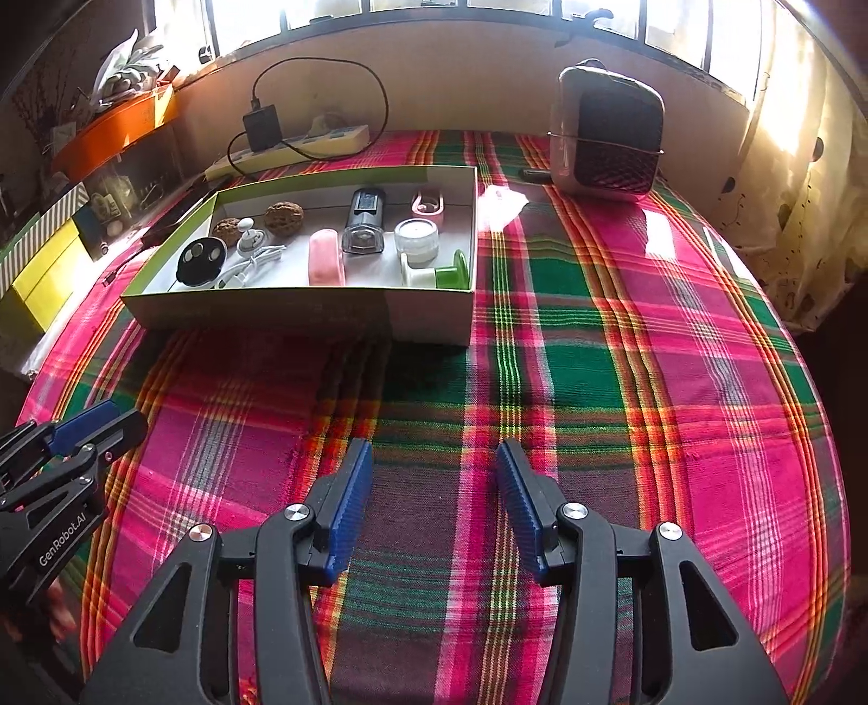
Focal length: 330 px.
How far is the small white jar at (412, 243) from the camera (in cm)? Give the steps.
True size ≈ 2.6 cm
Edge pixels: (396, 247), (439, 239)
Size in the image = √((439 − 396)² + (247 − 239)²) = 44 px
Distance from the camera = focal length × true size / size in the image = 330 × 2.6 / 44 = 19.5 cm
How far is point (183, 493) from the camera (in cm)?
11.6
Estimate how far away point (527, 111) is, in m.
0.386
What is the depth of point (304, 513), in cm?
7.4
